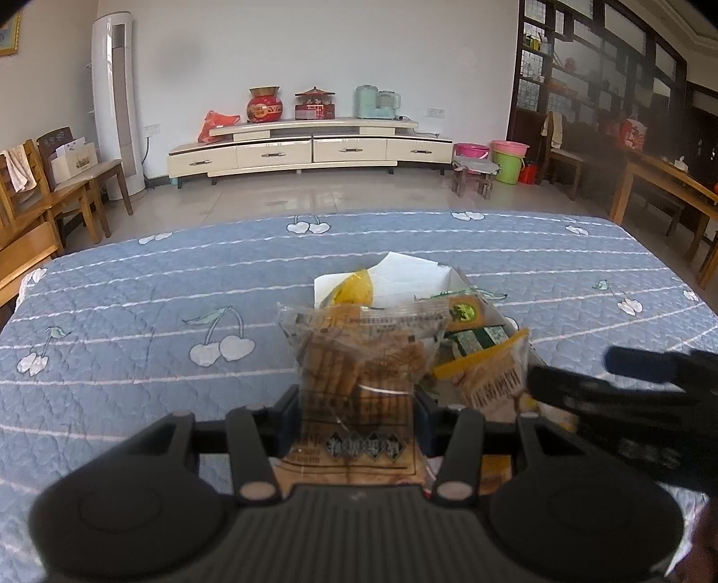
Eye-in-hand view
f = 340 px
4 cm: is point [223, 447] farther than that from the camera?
yes

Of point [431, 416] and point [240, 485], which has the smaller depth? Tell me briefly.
Closer: point [240, 485]

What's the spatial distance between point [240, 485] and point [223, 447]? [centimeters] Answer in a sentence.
It's about 2.9 cm.

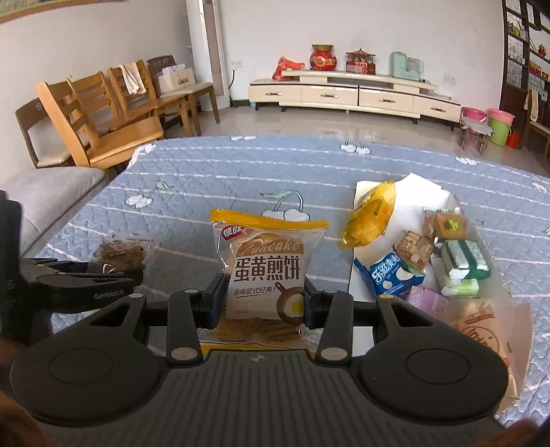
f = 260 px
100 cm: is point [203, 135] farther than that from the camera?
yes

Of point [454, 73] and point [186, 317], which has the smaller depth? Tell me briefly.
Closer: point [186, 317]

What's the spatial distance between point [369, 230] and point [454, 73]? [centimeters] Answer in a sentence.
It's about 281.6 cm.

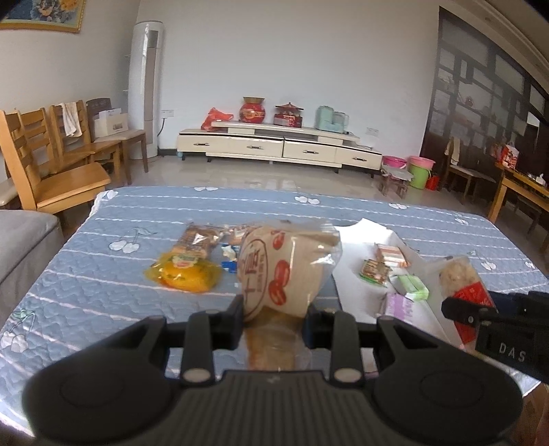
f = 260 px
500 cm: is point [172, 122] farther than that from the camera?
no

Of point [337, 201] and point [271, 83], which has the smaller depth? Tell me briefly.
Closer: point [337, 201]

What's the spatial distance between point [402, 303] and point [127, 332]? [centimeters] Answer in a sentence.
It's about 33.6 cm.

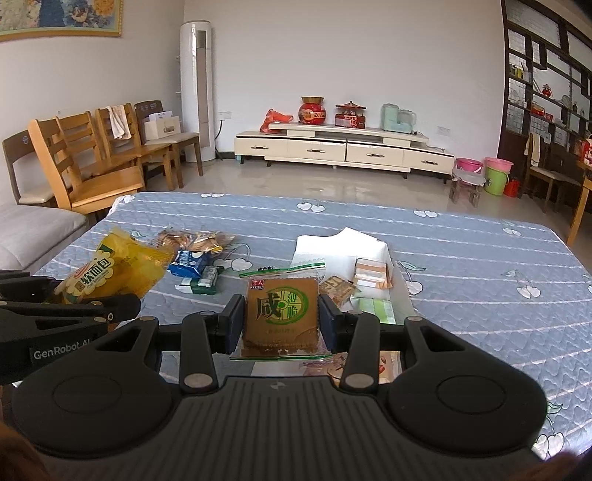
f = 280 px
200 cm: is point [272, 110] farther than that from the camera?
yes

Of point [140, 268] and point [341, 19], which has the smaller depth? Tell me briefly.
Closer: point [140, 268]

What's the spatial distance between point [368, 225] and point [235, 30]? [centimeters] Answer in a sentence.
It's about 279.4 cm.

